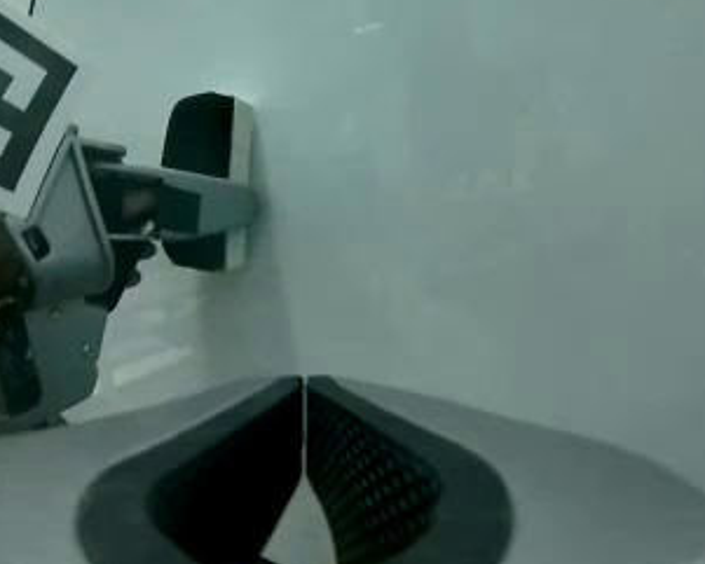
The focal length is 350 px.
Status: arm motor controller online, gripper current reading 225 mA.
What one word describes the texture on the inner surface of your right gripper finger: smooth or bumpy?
Bumpy
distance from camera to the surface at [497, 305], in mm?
169 millimetres.
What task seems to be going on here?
Wiping a whiteboard-like surface
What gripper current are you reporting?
The reported gripper current is 225 mA.
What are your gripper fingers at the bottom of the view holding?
Your gripper fingers are closed together and don't appear to be holding anything.
